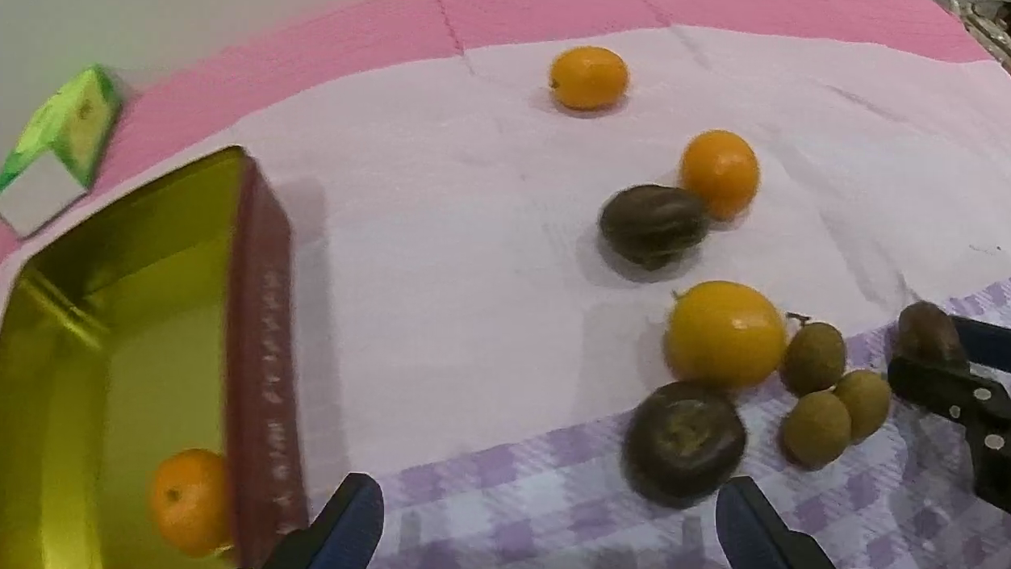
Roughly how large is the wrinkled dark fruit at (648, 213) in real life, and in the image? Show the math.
Actual size ~ 3.2 cm
Edge pixels: (629, 188), (681, 256)
Size in the image = sqrt((681 - 629)**2 + (256 - 188)**2) = 86 px
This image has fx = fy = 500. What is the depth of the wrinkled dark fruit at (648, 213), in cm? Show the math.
Depth = focal length * actual size / size in the image = 500 * 3.2 / 86 = 18.6 cm
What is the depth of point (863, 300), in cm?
19.0
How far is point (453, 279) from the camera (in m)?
0.195
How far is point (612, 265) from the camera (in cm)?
19.8
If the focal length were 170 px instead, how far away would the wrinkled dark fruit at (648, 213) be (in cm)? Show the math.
Depth = focal length * actual size / size in the image = 170 * 3.2 / 86 = 6.3 cm
